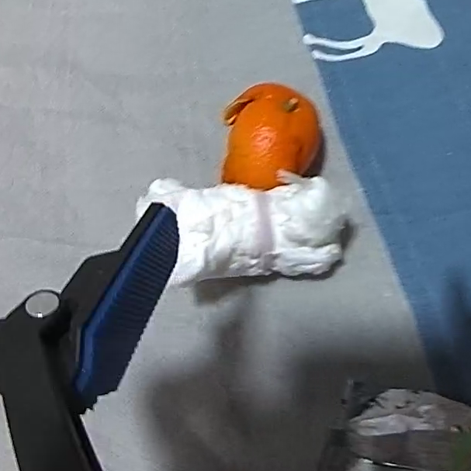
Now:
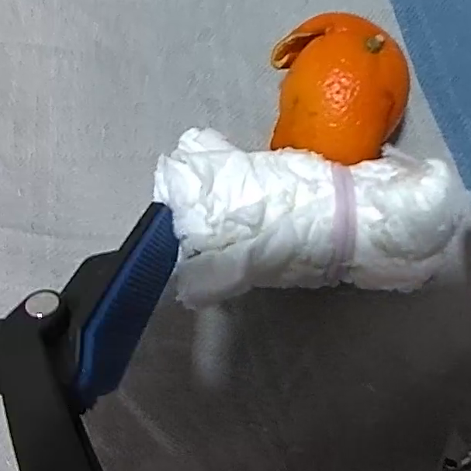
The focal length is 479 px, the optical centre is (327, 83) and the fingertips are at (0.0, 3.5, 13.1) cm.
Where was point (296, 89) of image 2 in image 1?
[235, 139]
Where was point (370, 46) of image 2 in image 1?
[286, 108]
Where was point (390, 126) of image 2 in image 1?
[302, 163]
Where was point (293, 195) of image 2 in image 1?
[230, 211]
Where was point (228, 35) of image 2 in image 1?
[197, 99]
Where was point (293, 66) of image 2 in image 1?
[235, 123]
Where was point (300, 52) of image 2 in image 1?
[240, 113]
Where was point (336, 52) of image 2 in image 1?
[261, 113]
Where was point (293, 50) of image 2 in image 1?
[237, 112]
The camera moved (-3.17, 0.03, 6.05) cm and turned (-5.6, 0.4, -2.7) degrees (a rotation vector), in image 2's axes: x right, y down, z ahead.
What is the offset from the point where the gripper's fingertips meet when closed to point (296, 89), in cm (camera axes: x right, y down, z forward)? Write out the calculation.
Match in image 1: (235, 139)
Lens distortion: small
Without the rotation = (235, 139) rotated by (5.6, -0.4, 2.7) degrees = (231, 88)
Disparity in x = 231 - 296 = -65 px
Pixels from centre = 231 - 327 = -96 px
Depth = (focal length · move right - pixels from centre · move ahead) / disparity = (479 · (-3.17) - (-96) · 6.05) / (-65) = (-1518.43 - (-580.8)) / (-65) = -937.63 / (-65) = 14.4 cm
Right of the camera = (x - centre x) · depth / focal length = (296 - 327) · 14.4 / 479 = -0.9 cm
Down from the camera = (y - centre y) · depth / focal length = (89 - 83) · 14.4 / 479 = 0.2 cm
Offset = (right, down, depth) - fingertips = (-0.9, 0.2, 14.4) - (0.0, 3.5, 13.1) = (-0.9, -3.3, 1.3) cm
Between the fingers? no
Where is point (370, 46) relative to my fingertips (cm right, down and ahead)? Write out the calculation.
Match in image 1: (286, 108)
Lens distortion: small
Without the rotation = (286, 108) rotated by (5.6, -0.4, 2.7) degrees = (283, 59)
Disparity in x = 283 - 370 = -87 px
Pixels from centre = 283 - 327 = -44 px
Depth = (focal length · move right - pixels from centre · move ahead) / disparity = (479 · (-3.17) - (-44) · 6.05) / (-87) = (-1518.43 - (-266.2)) / (-87) = -1252.23 / (-87) = 14.4 cm
Right of the camera = (x - centre x) · depth / focal length = (370 - 327) · 14.4 / 479 = 1.3 cm
Down from the camera = (y - centre y) · depth / focal length = (46 - 83) · 14.4 / 479 = -1.1 cm
Offset = (right, down, depth) - fingertips = (1.3, -1.1, 14.4) - (0.0, 3.5, 13.1) = (1.3, -4.6, 1.3) cm
Between the fingers? no
